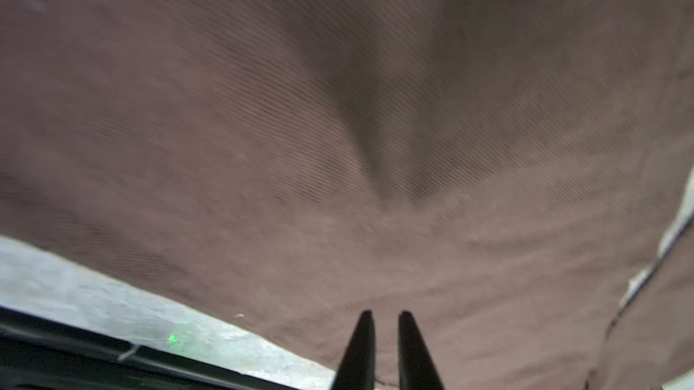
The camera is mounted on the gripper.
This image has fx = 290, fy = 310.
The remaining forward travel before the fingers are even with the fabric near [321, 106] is 1.7 cm.
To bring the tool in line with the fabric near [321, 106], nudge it left.
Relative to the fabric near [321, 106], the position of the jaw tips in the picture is lower.
